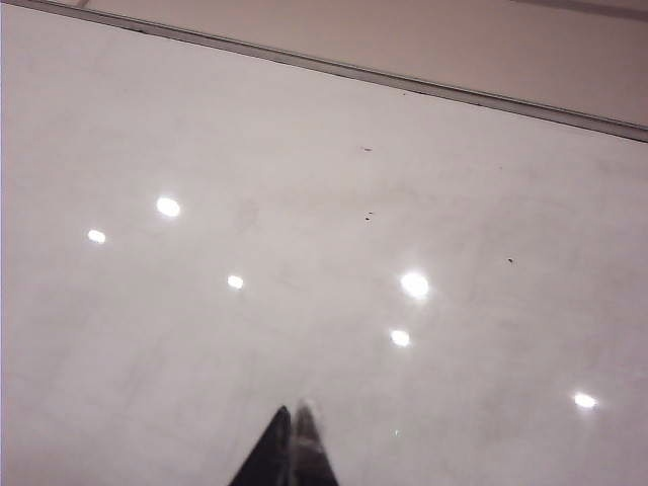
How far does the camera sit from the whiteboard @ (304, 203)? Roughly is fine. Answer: 45cm
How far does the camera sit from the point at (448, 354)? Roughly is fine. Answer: 38cm
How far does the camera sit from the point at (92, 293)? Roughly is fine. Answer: 43cm
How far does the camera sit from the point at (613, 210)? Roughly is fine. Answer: 41cm
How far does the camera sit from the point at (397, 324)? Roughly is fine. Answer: 39cm
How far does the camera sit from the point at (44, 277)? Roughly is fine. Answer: 44cm
